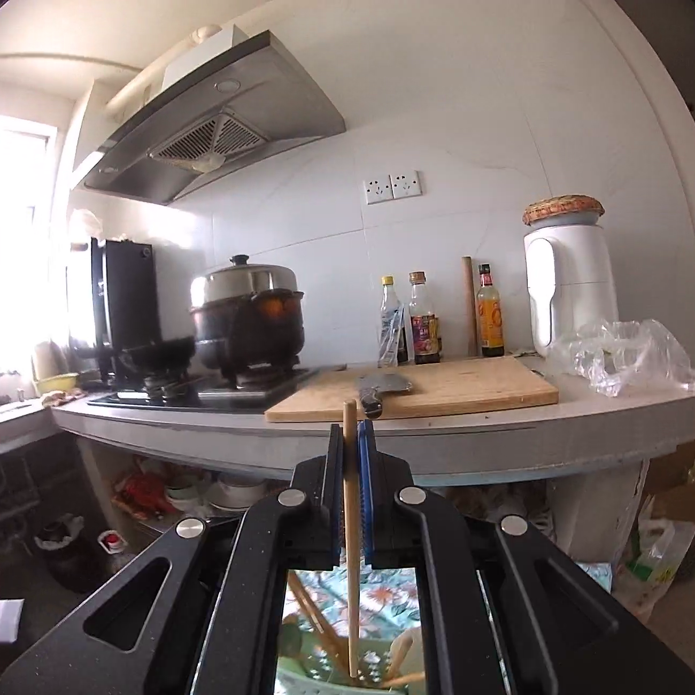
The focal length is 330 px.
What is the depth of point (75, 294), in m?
1.099
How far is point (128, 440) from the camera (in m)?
0.631
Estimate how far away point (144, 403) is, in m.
0.708
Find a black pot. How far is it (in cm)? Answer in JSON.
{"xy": [243, 331], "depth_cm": 66.0}
